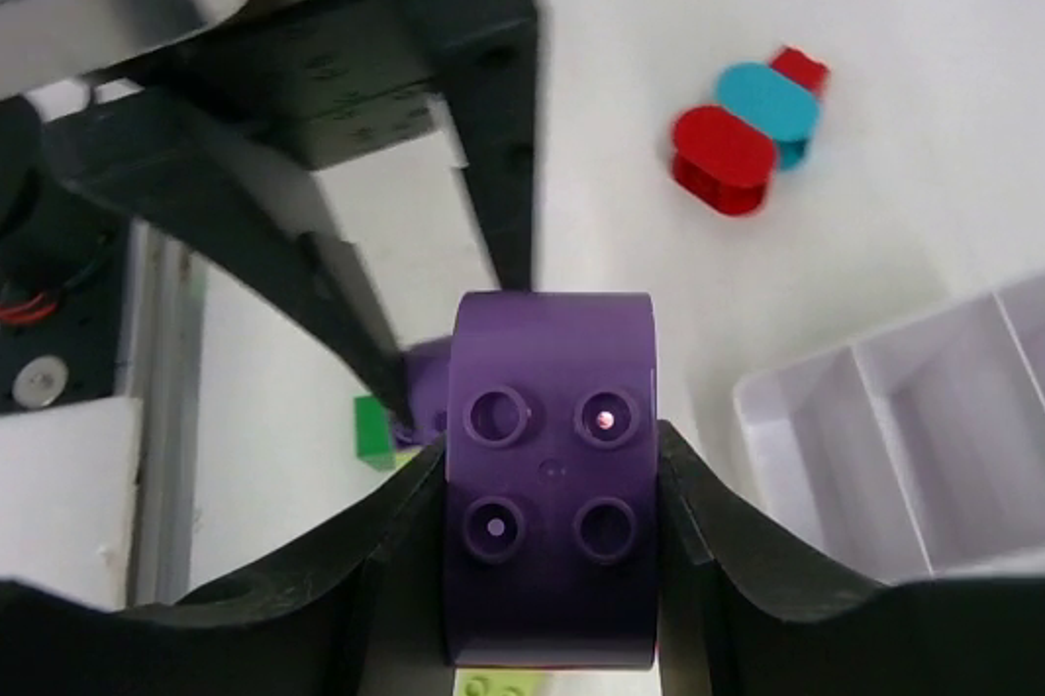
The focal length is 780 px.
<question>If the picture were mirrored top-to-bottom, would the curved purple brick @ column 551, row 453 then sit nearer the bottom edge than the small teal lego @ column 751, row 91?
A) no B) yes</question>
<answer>A)</answer>
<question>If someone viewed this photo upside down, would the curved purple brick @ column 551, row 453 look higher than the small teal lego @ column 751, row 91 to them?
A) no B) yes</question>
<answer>B)</answer>
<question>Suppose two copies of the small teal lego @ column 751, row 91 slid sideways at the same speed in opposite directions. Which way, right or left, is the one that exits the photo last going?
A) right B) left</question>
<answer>B)</answer>
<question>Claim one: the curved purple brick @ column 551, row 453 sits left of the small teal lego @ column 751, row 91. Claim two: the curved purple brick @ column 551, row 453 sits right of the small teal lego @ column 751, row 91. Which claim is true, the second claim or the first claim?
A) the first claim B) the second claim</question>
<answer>A)</answer>
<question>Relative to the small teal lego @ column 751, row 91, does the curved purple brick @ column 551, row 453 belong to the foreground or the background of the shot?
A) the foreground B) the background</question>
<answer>A)</answer>
